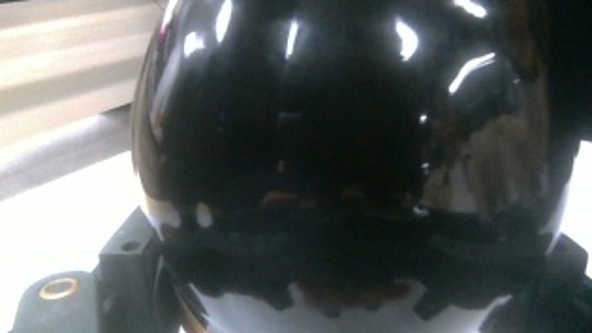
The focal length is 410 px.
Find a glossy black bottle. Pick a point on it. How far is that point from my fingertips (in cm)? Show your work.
Where the fingertips would meet: pixel (318, 208), depth ≈ 11.4 cm
Glossy black bottle: pixel (354, 142), depth ≈ 4.7 cm
Ahead = object depth − fingertip depth = 4.7 − 11.4 = -6.7 cm
Right of the fingertips ≈ -0.1 cm
Down from the fingertips ≈ -1.2 cm
Straight-line distance = √(ahead² + right² + down²) = √((-6.7)² + (-0.1)² + (-1.2)²) = 6.8 cm
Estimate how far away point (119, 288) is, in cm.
7.4
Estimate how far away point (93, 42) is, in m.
1.423
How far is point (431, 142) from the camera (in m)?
0.047
